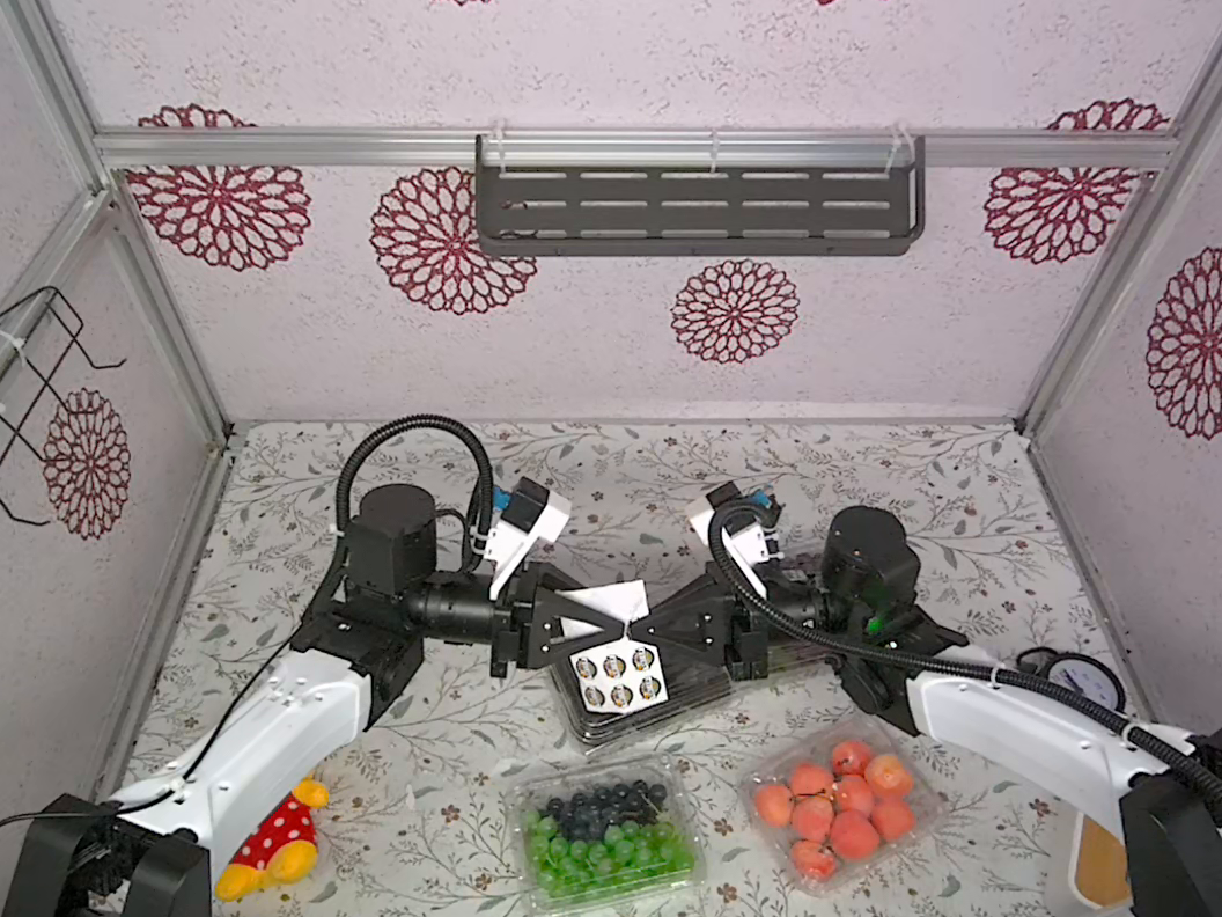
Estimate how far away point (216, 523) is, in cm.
113.7
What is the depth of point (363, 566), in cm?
63.2
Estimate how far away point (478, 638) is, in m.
0.68
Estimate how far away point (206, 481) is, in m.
1.24
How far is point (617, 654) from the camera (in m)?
0.71
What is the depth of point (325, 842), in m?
0.87
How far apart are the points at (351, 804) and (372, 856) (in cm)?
6.0
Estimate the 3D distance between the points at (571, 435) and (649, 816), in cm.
56.2
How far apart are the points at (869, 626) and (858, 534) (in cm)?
7.6
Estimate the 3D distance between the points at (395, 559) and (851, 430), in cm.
81.4
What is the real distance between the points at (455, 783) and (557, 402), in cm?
57.4
